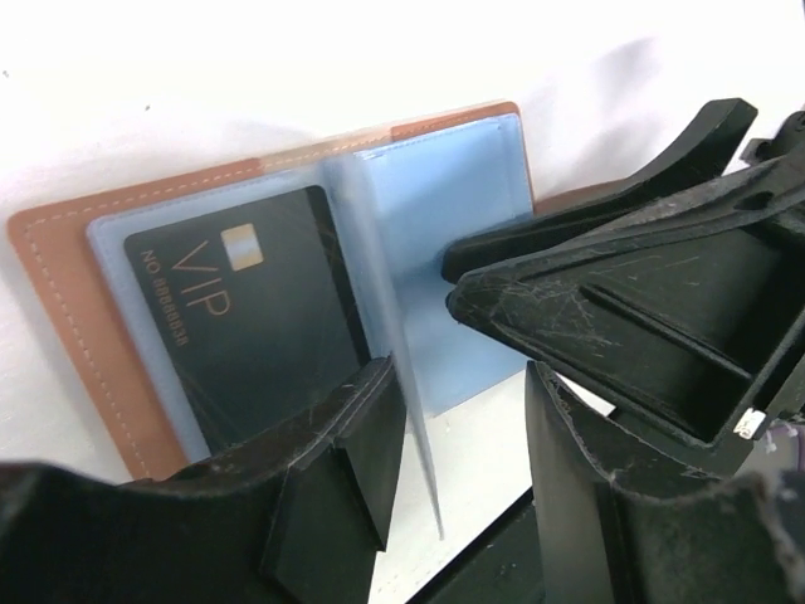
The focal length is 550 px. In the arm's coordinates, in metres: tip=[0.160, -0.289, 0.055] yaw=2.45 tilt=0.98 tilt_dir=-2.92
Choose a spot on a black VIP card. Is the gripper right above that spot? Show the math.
Black VIP card: at (240, 273)
Spot straight below the gripper: (383, 342)
Offset right in the image: about -0.044 m
Offset up in the image: about 0.025 m
Image right, in the arm's axes = (cos(yaw), sin(yaw)) = (cos(2.45), sin(2.45)) = (-0.770, 0.638)
Image up, in the arm's axes = (-sin(yaw), cos(yaw)) = (-0.638, -0.770)
Move = offset right * image right + offset up * image up = -0.044 * (-0.770, 0.638) + 0.025 * (-0.638, -0.770) = (0.018, -0.047) m
New position = tip + move = (0.160, -0.289) + (0.018, -0.047) = (0.178, -0.336) m
Distance to move = sqrt(0.018^2 + (-0.047)^2) = 0.050 m
Lined up (within 0.02 m)? 0.050 >= 0.02, so no
